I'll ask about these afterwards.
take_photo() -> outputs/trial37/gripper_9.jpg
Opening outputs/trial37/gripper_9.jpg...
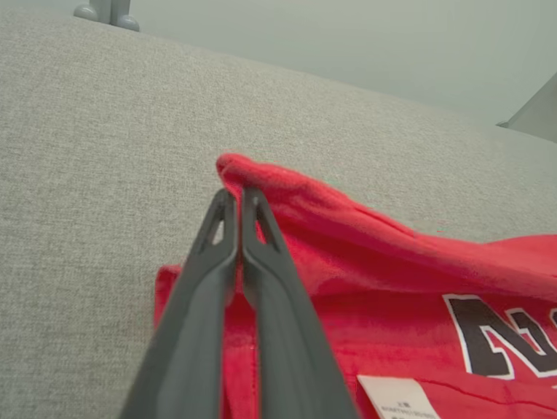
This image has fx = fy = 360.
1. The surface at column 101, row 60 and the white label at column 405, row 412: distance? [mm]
Roughly 264 millimeters
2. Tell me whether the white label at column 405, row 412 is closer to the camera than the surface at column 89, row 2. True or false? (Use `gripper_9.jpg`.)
True
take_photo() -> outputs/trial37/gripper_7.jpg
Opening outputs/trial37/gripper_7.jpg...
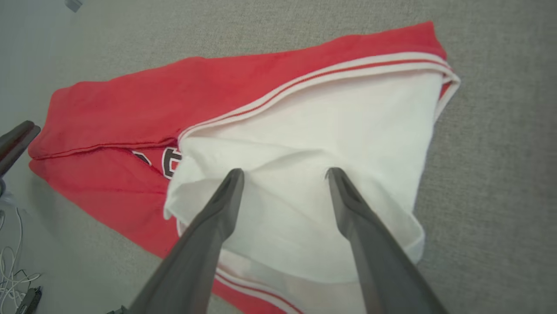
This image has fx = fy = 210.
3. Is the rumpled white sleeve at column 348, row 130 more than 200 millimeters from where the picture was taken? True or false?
False
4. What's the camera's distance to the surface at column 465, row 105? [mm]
Roughly 106 millimeters
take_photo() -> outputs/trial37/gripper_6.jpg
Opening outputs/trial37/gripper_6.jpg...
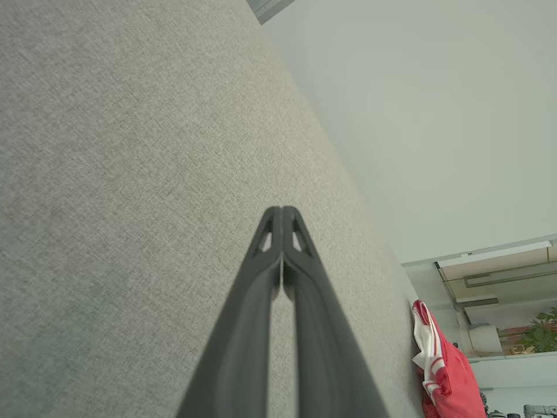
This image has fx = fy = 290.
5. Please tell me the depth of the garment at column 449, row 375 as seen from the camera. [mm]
Roughly 391 millimeters
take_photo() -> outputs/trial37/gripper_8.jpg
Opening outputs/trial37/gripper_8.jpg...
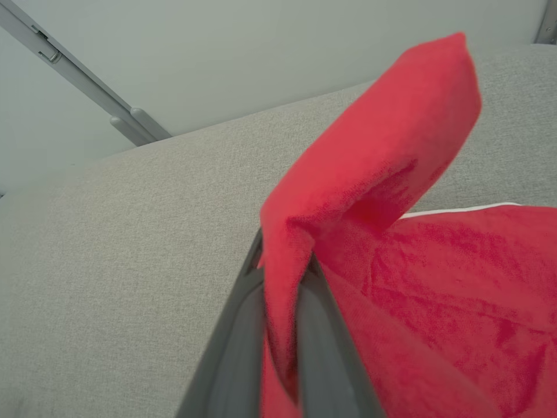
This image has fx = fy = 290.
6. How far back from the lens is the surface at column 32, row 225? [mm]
Roughly 456 millimeters
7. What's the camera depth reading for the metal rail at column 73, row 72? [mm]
Roughly 606 millimeters
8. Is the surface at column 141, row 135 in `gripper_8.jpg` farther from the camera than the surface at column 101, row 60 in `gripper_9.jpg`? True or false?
True
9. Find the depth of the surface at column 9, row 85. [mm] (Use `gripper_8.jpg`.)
Roughly 630 millimeters
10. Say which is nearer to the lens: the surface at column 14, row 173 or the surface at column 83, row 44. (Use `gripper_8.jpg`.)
The surface at column 83, row 44
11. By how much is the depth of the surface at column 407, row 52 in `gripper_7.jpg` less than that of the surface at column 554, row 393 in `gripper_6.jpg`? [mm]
2437 millimeters
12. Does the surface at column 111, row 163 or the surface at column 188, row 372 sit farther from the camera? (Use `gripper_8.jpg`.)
The surface at column 111, row 163
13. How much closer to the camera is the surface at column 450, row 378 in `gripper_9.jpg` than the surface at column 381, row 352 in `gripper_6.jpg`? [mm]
167 millimeters
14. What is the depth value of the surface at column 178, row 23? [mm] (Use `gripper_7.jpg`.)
Roughly 222 millimeters
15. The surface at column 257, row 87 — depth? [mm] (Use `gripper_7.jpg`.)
Roughly 142 millimeters
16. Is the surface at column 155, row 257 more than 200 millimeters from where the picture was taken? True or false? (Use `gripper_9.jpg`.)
False
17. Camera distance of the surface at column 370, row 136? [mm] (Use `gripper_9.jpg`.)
Roughly 301 millimeters
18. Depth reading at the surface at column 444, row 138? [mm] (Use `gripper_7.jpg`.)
Roughly 105 millimeters
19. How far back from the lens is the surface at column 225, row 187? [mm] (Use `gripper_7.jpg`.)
Roughly 92 millimeters
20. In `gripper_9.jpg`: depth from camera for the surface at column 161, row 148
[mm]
Roughly 193 millimeters
